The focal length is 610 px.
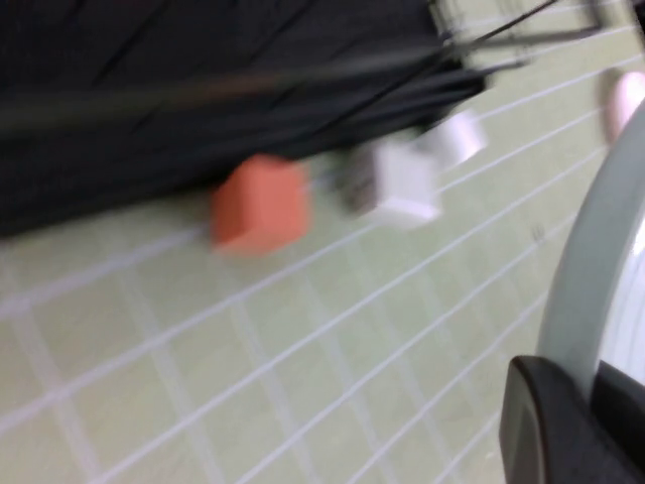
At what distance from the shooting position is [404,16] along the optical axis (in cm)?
49.2

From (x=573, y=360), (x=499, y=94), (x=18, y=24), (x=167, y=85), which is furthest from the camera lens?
(x=499, y=94)

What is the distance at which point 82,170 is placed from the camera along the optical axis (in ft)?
0.92

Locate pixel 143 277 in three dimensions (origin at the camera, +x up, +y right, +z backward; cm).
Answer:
(-1.4, -9.1, -31.8)

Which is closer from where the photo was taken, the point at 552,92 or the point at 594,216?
the point at 594,216

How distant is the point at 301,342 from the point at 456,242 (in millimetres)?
176

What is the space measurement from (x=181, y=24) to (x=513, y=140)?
354 mm

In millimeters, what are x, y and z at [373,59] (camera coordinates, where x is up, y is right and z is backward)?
(88, 25, -282)

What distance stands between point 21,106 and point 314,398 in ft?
0.79

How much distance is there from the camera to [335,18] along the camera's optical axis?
0.44m

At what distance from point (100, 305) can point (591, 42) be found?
729 millimetres

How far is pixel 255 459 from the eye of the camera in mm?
325

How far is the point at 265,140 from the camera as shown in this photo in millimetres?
353

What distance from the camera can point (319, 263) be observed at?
0.39m

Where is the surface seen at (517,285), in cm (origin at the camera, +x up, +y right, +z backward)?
(-3.0, 16.6, -51.2)

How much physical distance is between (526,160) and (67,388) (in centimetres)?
46.6

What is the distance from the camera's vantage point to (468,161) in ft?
1.74

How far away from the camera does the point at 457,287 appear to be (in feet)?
1.52

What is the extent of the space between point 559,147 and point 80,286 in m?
0.52

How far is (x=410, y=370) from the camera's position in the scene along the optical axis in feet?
1.34

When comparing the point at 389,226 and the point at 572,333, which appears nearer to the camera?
the point at 572,333

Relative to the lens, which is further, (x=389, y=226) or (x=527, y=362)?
(x=389, y=226)

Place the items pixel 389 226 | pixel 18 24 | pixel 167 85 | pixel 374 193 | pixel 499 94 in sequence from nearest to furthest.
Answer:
pixel 167 85, pixel 18 24, pixel 374 193, pixel 389 226, pixel 499 94
